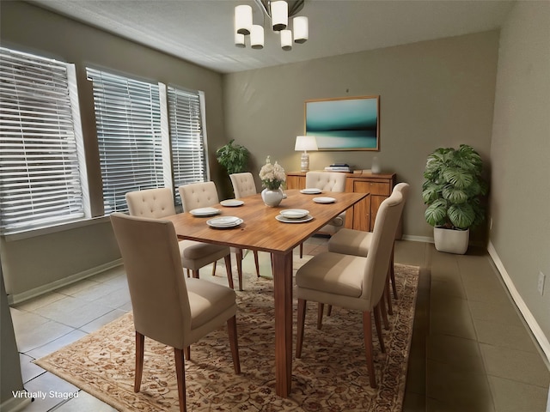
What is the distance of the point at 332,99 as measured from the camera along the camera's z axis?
4.62m

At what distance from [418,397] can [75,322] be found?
2381 mm

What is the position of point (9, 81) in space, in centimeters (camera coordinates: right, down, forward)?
(-224, -105, 271)

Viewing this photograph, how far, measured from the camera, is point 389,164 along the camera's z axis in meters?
4.42

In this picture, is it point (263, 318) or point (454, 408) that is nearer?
point (454, 408)

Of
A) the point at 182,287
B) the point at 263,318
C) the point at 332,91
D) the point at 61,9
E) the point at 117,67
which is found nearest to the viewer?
the point at 182,287

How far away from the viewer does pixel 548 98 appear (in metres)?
2.07

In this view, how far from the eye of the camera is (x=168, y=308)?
4.73 ft

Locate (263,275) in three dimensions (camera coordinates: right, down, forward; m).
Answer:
(-0.12, 0.72, 3.29)

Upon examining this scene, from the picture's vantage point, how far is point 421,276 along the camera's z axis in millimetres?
3178

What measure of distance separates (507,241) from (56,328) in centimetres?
386

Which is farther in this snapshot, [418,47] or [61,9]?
[418,47]

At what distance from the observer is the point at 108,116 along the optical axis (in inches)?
140

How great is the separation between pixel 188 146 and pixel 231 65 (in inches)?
55.1

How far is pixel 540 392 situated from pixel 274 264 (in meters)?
1.52

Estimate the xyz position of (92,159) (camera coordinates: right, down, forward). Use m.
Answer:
(-1.92, -0.49, 3.36)

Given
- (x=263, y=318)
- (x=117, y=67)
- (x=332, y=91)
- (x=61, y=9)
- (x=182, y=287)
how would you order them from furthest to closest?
1. (x=332, y=91)
2. (x=117, y=67)
3. (x=61, y=9)
4. (x=263, y=318)
5. (x=182, y=287)

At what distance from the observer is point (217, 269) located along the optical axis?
3504 mm

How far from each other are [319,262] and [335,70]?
3458 millimetres

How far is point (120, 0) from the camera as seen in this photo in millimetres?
2785

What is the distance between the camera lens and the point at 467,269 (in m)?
3.35

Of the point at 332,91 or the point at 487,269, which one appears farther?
the point at 332,91

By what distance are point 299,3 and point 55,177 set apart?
2783 mm
